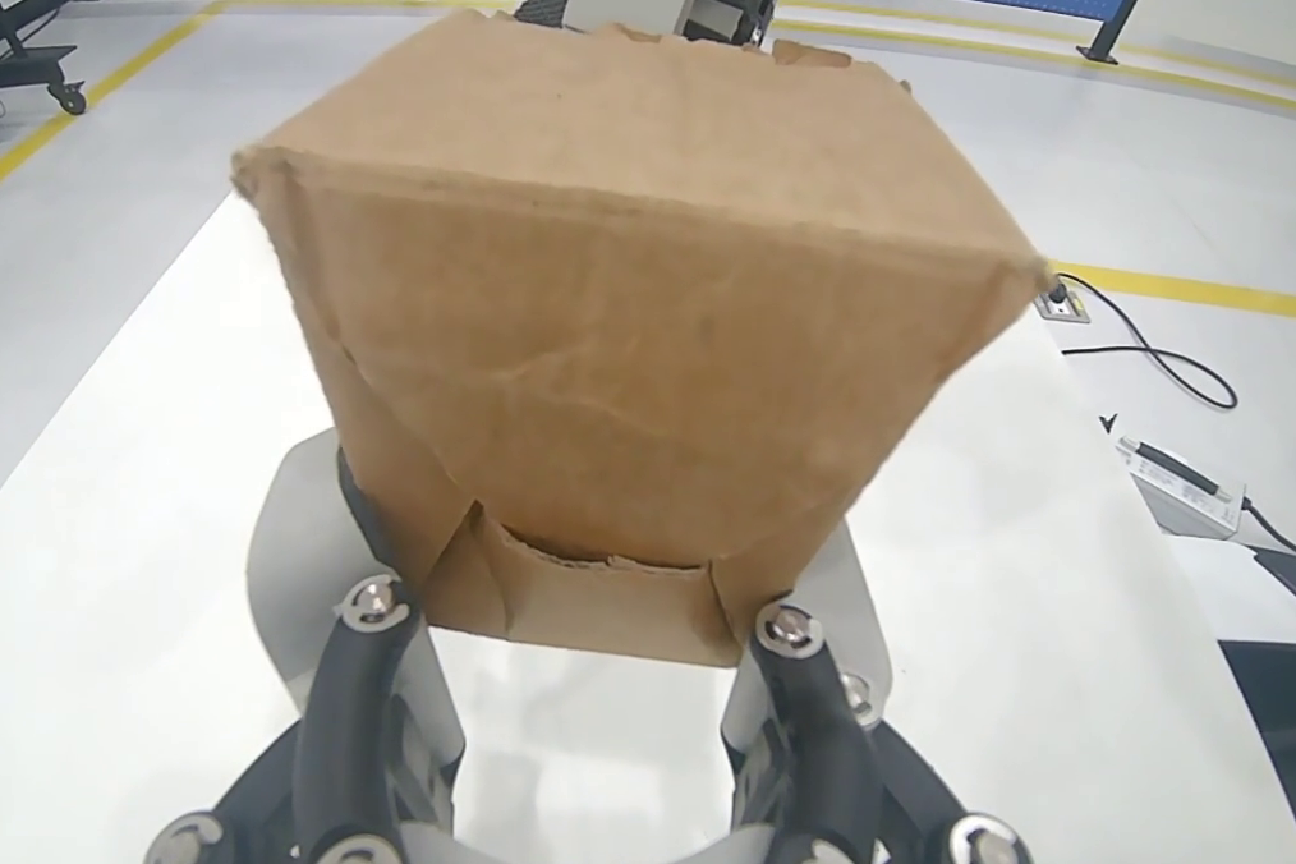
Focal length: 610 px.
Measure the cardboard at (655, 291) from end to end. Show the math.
Real span ≈ 9.1 cm
Opposite edges: (366, 491), (920, 109)
Apparent span = √((920 − 366)² + (491 − 109)²) = 673 px
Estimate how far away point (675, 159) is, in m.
0.063
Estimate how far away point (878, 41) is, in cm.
242.5
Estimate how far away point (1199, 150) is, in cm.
190.9
